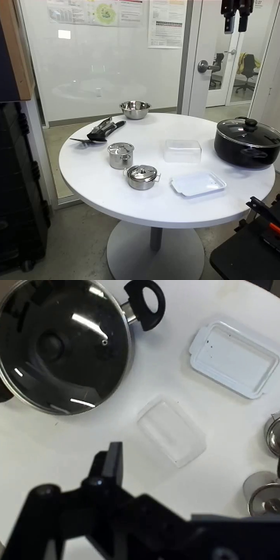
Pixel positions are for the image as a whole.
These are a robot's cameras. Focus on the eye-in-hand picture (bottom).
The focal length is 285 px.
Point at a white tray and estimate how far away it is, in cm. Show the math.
Position in the image: (235, 360)
Edge pixels: (194, 337), (268, 379)
Span in the image = √((268 - 194)² + (379 - 337)²) = 85 px
Physical span ≈ 17.1 cm
Depth = focal length · physical span / span in the image = 285 · 17.1 / 85 = 57.3 cm
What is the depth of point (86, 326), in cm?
53.4
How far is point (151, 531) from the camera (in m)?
0.083
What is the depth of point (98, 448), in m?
0.667
